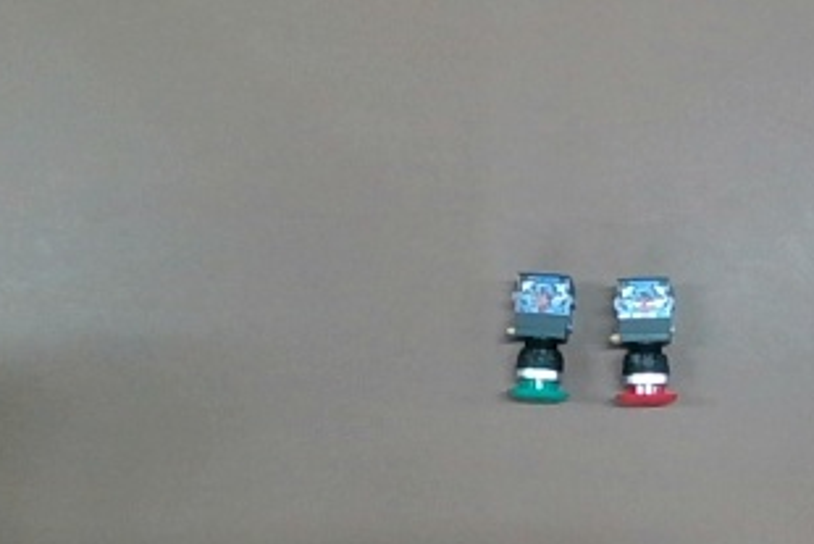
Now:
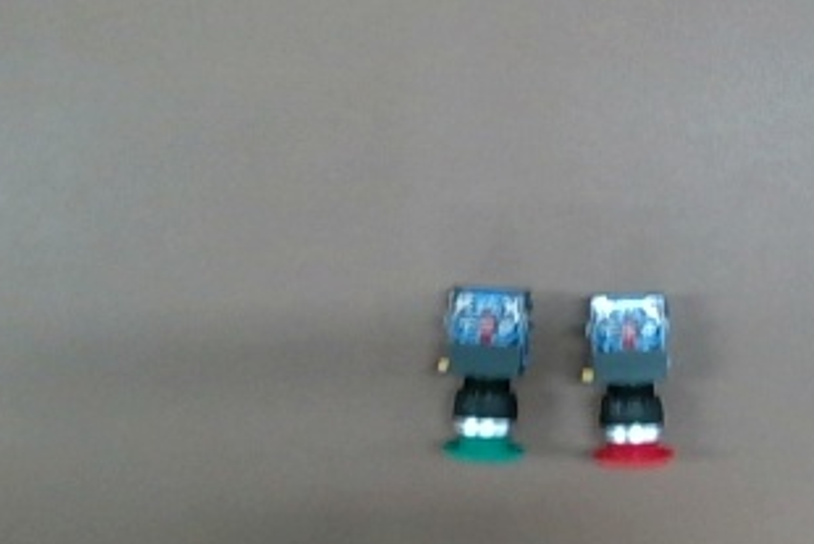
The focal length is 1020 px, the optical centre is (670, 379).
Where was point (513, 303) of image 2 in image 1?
[562, 285]
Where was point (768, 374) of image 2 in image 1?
[745, 341]
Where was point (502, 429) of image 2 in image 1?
[551, 379]
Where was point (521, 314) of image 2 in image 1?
[568, 294]
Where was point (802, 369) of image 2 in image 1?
[770, 337]
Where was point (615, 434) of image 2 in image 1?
[633, 381]
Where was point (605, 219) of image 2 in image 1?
[628, 229]
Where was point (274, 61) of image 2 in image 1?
[398, 119]
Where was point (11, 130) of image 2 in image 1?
[210, 165]
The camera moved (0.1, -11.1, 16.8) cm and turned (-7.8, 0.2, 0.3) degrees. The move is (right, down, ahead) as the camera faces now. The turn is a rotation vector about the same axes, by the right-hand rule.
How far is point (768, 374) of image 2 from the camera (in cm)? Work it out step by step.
In image 1: (745, 341)
Lens distortion: small
With the camera's turn undone = (745, 341) rotated by (7.8, -0.2, -0.3) degrees = (742, 200)
Disparity in y = 200 - 374 = -174 px
Pixels from centre = 200 - 379 = -179 px
Depth = (focal length * move down - pixels from centre * move ahead) / disparity = (1020 * (-11.1) - (-179) * 16.8) / (-174) = (-11322 - (-3007.2)) / (-174) = -8314.8 / (-174) = 47.8 cm
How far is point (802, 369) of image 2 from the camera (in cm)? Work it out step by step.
In image 1: (770, 337)
Lens distortion: small
With the camera's turn undone = (770, 337) rotated by (7.8, -0.2, -0.3) degrees = (767, 196)
Disparity in y = 196 - 369 = -173 px
Pixels from centre = 196 - 379 = -183 px
Depth = (focal length * move down - pixels from centre * move ahead) / disparity = (1020 * (-11.1) - (-183) * 16.8) / (-173) = (-11322 - (-3074.4)) / (-173) = -8247.6 / (-173) = 47.7 cm
